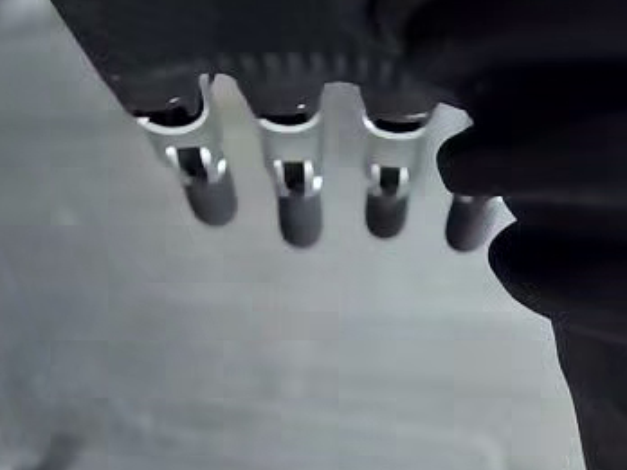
Give the depth of pixel (x=438, y=260) relative to the camera. No need to be exact.

184 mm.

Which is closer to the camera if you compare pixel (x=260, y=15) and pixel (x=27, y=213)?

Pixel (x=260, y=15).

Could you estimate how far pixel (x=559, y=296) is from the camera? No need to be exact.

60 mm.

Depth comparison between pixel (x=399, y=272) and pixel (x=258, y=6): which is farther?

Pixel (x=399, y=272).

How far away does pixel (x=606, y=451) sit from the point where this was shot? No need to be exact.

65 mm.

